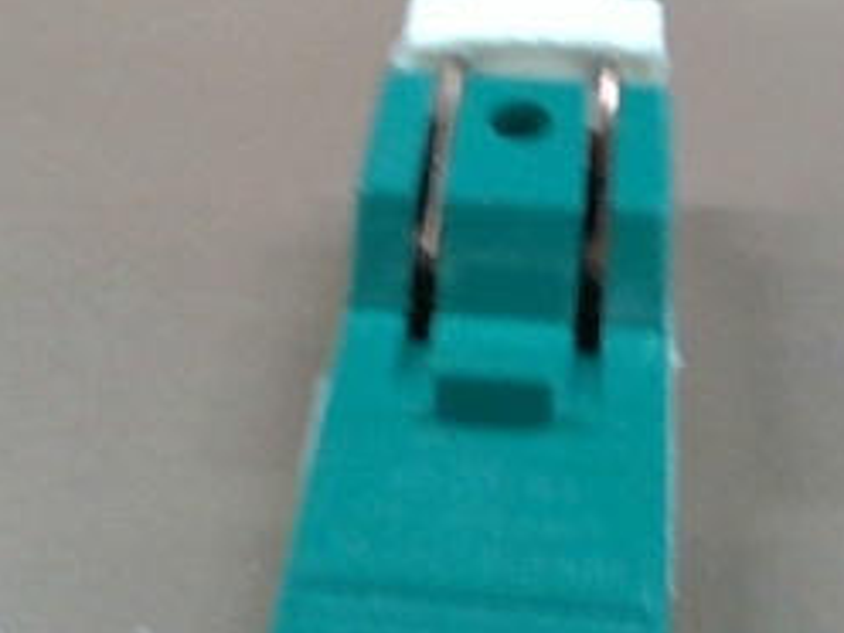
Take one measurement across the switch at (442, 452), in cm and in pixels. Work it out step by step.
Actual size ≈ 4.4 cm
Edges: (308, 450), (672, 457)
Size in pixels = √((672 − 308)² + (457 − 450)²) = 364 px
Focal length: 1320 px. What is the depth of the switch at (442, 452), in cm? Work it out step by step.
Distance from the camera = focal length × actual size ÷ size in pixels = 1320 × 4.4 ÷ 364 = 16.0 cm
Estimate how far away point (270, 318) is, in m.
0.219
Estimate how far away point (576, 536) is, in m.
0.150
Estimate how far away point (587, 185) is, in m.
0.181
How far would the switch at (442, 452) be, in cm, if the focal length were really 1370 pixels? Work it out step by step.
Distance from the camera = focal length × actual size ÷ size in pixels = 1370 × 4.4 ÷ 364 = 16.6 cm
